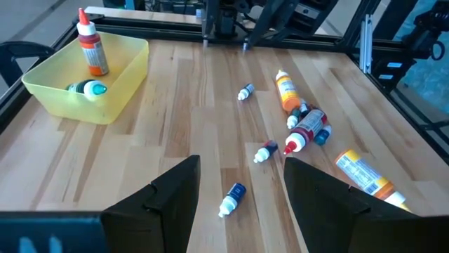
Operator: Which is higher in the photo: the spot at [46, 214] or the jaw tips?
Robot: the jaw tips
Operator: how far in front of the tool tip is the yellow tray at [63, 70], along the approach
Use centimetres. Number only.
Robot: 30.2
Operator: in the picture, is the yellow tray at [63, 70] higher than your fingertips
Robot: yes
